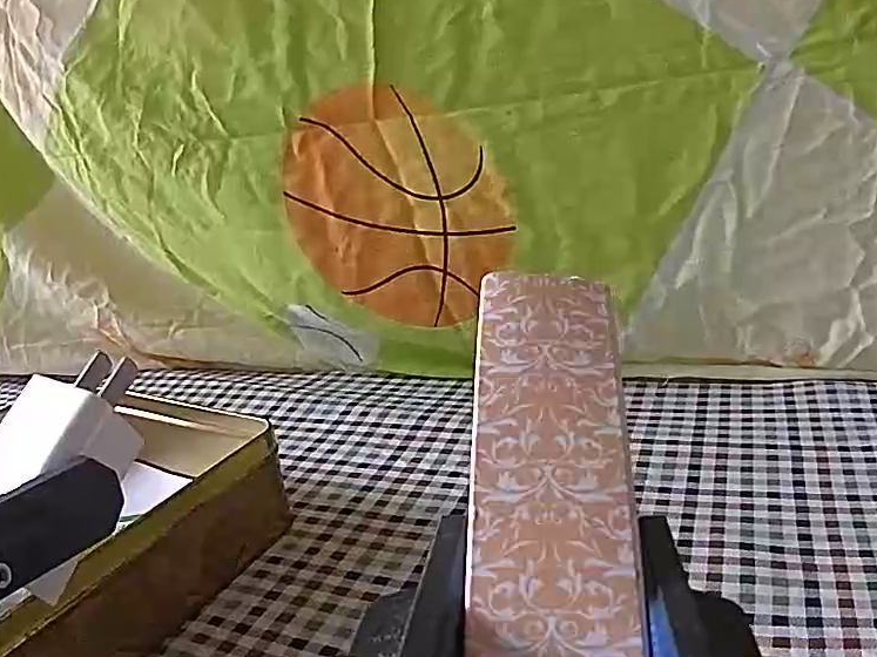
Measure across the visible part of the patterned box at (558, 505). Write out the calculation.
Real size ≈ 2.4 cm
Edges: (470, 503), (636, 507)
Size in the image = √((636 - 470)² + (507 - 503)²) = 166 px
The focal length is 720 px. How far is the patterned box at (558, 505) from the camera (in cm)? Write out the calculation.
Depth = focal length · real size / size in the image = 720 · 2.4 / 166 = 10.4 cm
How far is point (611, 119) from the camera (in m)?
0.41
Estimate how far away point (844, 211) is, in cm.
41.1
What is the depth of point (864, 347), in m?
0.44
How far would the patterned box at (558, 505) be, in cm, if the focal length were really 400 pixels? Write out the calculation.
Depth = focal length · real size / size in the image = 400 · 2.4 / 166 = 5.8 cm
